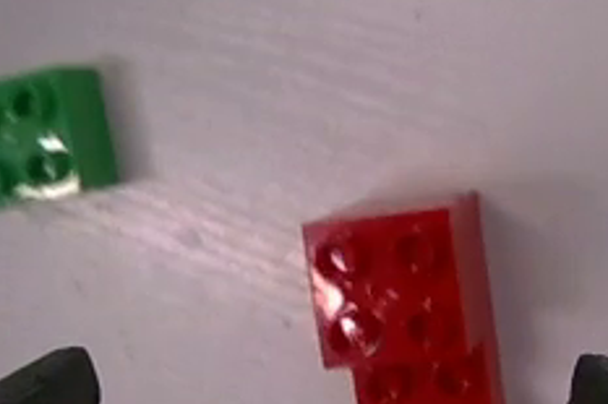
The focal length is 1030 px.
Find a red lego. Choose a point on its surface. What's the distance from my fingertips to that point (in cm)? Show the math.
Where the fingertips would meet: at (328, 375), depth ≈ 14.9 cm
Red lego: at (410, 337), depth ≈ 21.0 cm
Ahead = object depth - fingertip depth = 21.0 - 14.9 = 6.1 cm
Right of the fingertips ≈ 1.5 cm
Down from the fingertips ≈ 0.0 cm
Distance = √(ahead² + right² + down²) = √(6.1² + 1.5² + 0.0²) = 6.3 cm
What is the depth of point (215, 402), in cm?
26.6
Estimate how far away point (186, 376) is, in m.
0.27
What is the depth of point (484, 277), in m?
0.24
